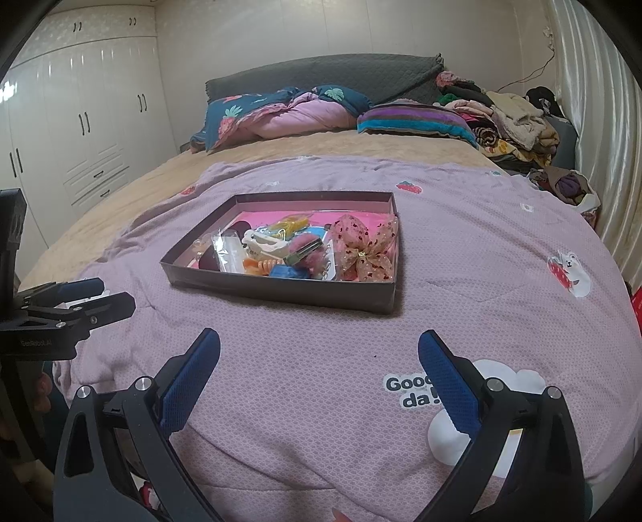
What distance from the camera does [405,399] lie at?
16.5cm

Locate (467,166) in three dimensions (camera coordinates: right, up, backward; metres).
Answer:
(0.445, 0.290, -0.598)

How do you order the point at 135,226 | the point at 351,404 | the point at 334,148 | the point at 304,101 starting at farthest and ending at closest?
1. the point at 304,101
2. the point at 334,148
3. the point at 135,226
4. the point at 351,404

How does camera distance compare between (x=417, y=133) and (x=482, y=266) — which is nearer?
(x=482, y=266)

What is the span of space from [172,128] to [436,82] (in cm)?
284.7

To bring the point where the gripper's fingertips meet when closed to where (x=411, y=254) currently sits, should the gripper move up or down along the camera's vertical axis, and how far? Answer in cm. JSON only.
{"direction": "up", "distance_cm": 4.9}

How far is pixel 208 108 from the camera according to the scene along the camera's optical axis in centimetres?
123.8

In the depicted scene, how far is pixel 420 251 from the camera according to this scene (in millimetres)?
306

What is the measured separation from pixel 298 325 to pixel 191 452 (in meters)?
0.16

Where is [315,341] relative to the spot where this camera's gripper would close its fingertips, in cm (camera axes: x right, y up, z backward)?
(-0.5, -3.5, -9.3)

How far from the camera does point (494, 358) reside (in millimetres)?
170

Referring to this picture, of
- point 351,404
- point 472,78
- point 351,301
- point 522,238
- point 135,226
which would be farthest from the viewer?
point 472,78

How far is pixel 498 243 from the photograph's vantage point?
0.985 feet

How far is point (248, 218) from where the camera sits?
0.45m

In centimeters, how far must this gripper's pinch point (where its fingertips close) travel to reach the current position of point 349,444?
9.9

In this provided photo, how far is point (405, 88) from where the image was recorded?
5.052ft

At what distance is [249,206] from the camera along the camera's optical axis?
0.46 m

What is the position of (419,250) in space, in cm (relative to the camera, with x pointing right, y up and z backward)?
(13.3, 1.8, -30.9)

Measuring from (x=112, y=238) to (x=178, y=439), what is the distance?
628 millimetres

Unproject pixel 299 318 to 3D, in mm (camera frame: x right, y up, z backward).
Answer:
(-19, -55, -245)

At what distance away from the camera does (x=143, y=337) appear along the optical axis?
237 mm

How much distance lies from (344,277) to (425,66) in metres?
2.16

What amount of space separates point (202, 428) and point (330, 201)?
0.38 m

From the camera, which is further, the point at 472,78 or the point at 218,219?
the point at 472,78

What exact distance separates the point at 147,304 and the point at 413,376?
33.4 centimetres

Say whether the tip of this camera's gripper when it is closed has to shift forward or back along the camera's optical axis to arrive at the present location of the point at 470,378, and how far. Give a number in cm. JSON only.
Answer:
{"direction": "back", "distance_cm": 6.2}

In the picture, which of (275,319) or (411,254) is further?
(411,254)
